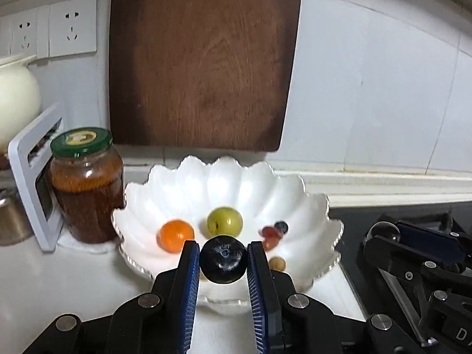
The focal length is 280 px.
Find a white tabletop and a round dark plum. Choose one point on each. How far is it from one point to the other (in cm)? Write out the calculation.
White tabletop: pixel (2, 300), depth ≈ 23.7 cm
Round dark plum: pixel (224, 260), depth ≈ 11.5 cm
Difference in the image plane ≈ 30.1 cm
Depth difference = 23.7 - 11.5 = 12.2 cm
Straight-line distance = √(difference in the image plane² + depth difference²) = √(30.1² + 12.2²) = 32.5 cm
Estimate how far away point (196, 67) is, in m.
0.366
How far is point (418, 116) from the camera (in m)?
0.460
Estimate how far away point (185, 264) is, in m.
0.100
